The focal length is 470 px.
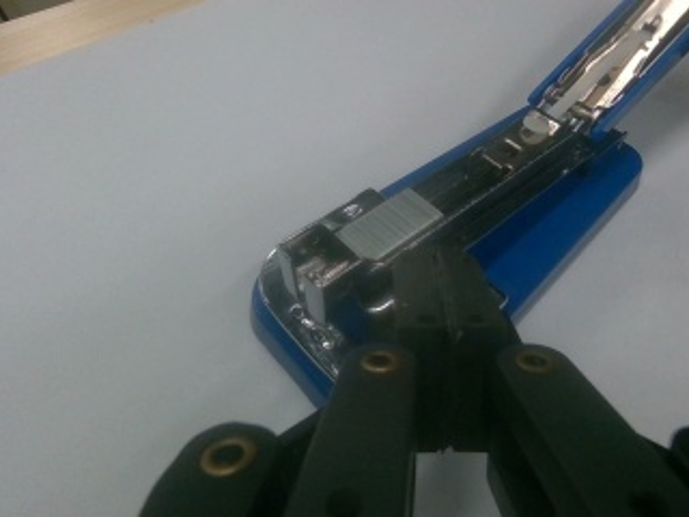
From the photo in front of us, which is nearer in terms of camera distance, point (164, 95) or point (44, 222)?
point (44, 222)

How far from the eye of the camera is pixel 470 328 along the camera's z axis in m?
0.073

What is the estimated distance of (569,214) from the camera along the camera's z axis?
136 millimetres

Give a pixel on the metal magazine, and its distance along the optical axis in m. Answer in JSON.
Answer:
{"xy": [489, 171], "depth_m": 0.121}

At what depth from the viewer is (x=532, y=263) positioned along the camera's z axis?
0.127m

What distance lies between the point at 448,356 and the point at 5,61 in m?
0.294

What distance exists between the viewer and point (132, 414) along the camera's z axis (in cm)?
12.0

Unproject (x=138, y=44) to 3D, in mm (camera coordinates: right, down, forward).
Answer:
(-95, -100, 225)

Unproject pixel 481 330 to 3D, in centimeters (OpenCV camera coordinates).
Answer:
(2.2, 1.1, 7.3)

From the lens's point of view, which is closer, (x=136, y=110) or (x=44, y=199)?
(x=44, y=199)

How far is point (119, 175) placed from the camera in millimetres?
173

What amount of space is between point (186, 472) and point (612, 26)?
17.0 centimetres

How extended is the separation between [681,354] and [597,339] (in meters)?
0.022

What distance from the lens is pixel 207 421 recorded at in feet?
0.385

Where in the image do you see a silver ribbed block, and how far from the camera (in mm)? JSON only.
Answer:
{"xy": [392, 225], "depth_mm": 102}

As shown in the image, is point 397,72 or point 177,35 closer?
point 397,72

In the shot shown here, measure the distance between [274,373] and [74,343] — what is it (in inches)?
2.21

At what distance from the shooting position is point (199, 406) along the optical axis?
12.0 cm

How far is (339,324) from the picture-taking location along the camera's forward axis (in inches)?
3.64
